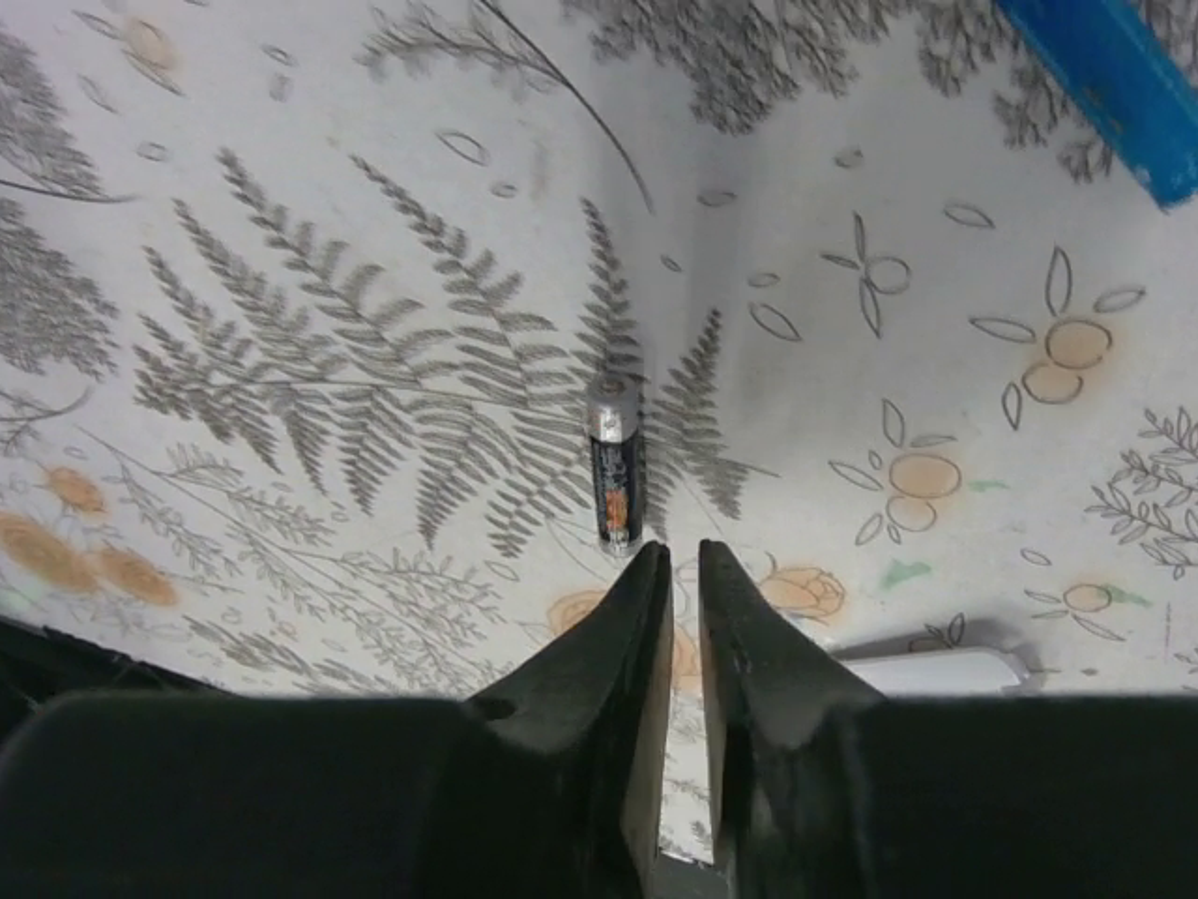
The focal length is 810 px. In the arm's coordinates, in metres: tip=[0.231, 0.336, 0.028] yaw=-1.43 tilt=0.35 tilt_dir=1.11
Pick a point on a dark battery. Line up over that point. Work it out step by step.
Dark battery: at (613, 394)
Where the gripper would land: (717, 480)
Offset right in the picture: about -0.021 m
Offset up in the picture: about 0.018 m
Picture right, in the arm's axes = (cos(yaw), sin(yaw)) = (cos(-1.43), sin(-1.43)) = (0.140, -0.990)
Picture up, in the arm's axes = (-sin(yaw), cos(yaw)) = (0.990, 0.140)
Move = offset right * picture right + offset up * picture up = -0.021 * (0.140, -0.990) + 0.018 * (0.990, 0.140) = (0.015, 0.023) m
New position = tip + move = (0.231, 0.336) + (0.015, 0.023) = (0.246, 0.359) m
Distance to move = sqrt(0.015^2 + 0.023^2) = 0.027 m
Lined up to begin with (within 0.02 m)? 0.027 >= 0.02, so no
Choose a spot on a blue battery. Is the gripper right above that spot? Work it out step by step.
Blue battery: at (1103, 55)
Where the gripper would land: (717, 480)
Offset right in the picture: about 0.048 m
Offset up in the picture: about 0.085 m
Picture right, in the arm's axes = (cos(yaw), sin(yaw)) = (cos(-1.43), sin(-1.43)) = (0.140, -0.990)
Picture up, in the arm's axes = (-sin(yaw), cos(yaw)) = (0.990, 0.140)
Move = offset right * picture right + offset up * picture up = 0.048 * (0.140, -0.990) + 0.085 * (0.990, 0.140) = (0.091, -0.036) m
New position = tip + move = (0.231, 0.336) + (0.091, -0.036) = (0.322, 0.300) m
Distance to move = sqrt(0.091^2 + (-0.036)^2) = 0.098 m
Lined up (within 0.02 m)? 0.098 >= 0.02, so no
